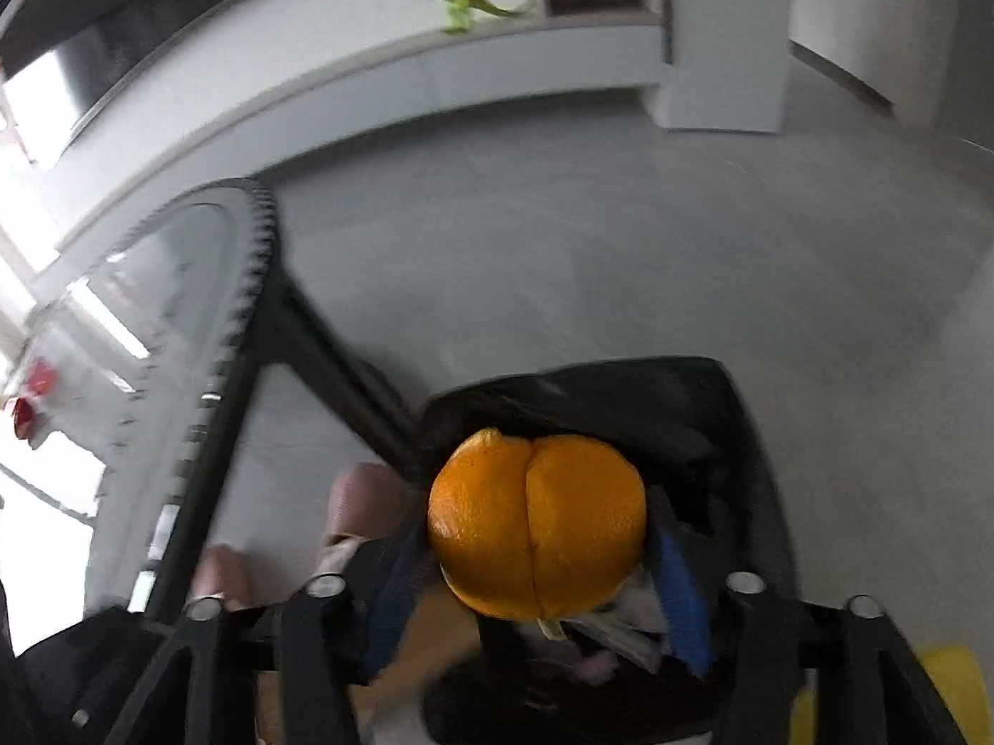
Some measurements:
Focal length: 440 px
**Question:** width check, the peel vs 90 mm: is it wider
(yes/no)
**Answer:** No.

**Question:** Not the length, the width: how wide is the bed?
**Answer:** This photo doesn't show any bed.

